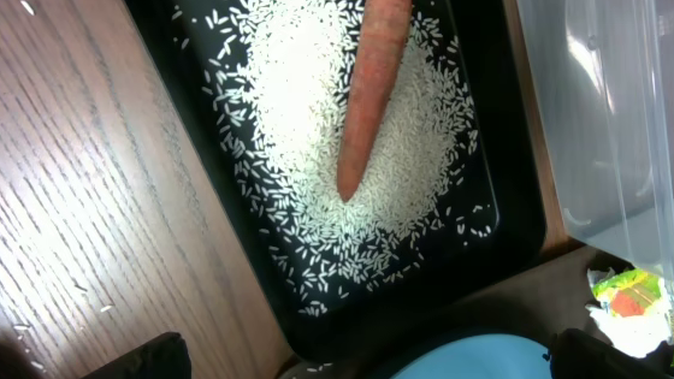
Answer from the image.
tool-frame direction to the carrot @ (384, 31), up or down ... up
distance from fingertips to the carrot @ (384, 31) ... 7.1 in
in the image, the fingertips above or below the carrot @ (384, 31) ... below
